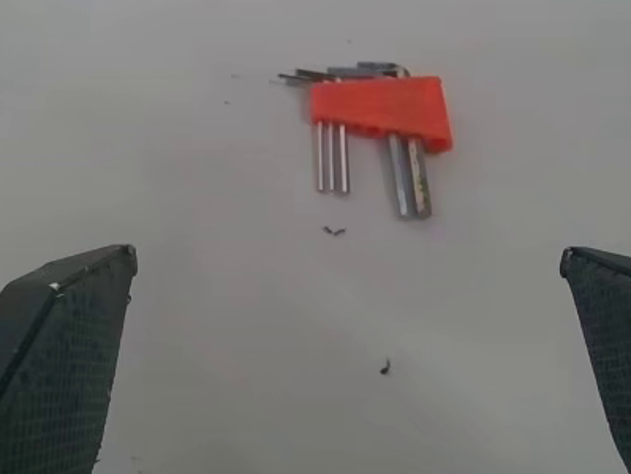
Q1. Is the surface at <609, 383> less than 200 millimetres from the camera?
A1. yes

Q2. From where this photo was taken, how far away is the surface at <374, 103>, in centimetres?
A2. approximately 21.1 centimetres

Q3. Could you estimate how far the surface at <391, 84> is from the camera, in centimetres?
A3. approximately 21.6 centimetres

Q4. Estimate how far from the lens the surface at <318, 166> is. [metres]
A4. approximately 0.197 metres

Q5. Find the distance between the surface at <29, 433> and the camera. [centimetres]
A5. approximately 6.4 centimetres

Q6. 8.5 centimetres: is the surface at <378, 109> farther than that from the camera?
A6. yes

